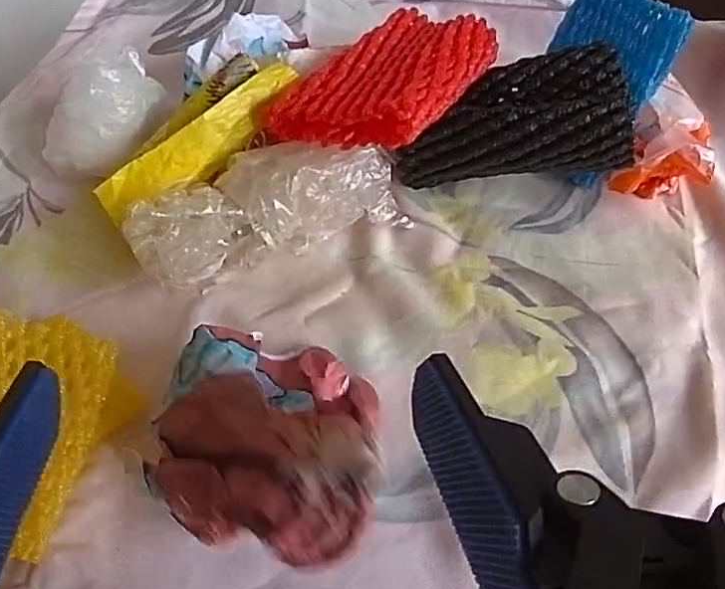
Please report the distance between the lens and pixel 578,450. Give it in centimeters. roughly 19.0 cm
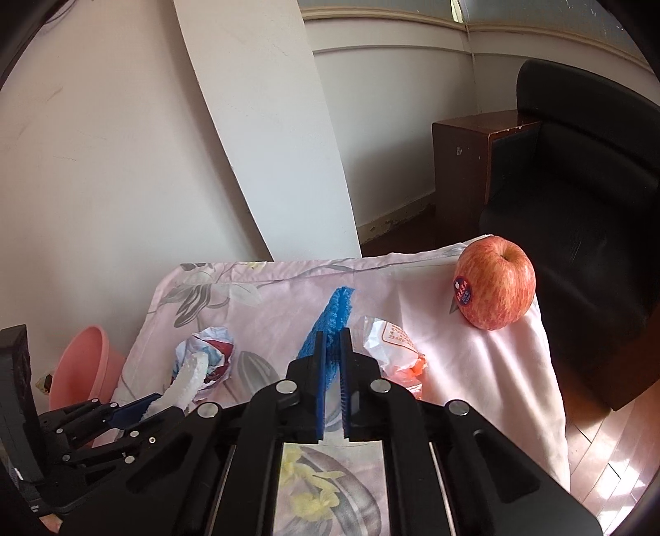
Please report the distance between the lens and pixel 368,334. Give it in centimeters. roughly 18.8 cm
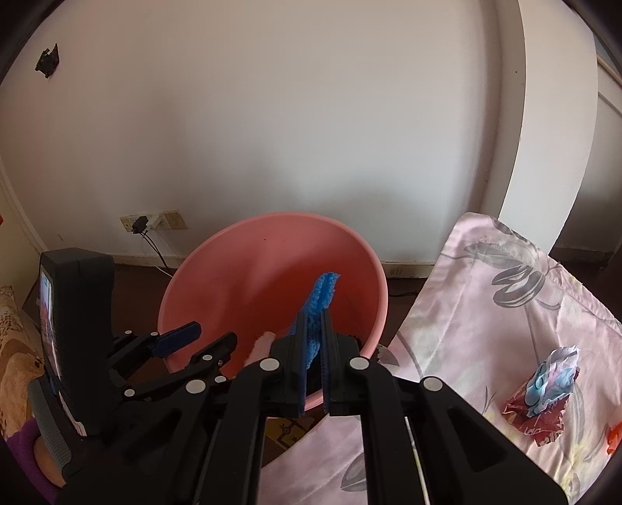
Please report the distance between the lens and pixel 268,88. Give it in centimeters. roughly 44.2 cm
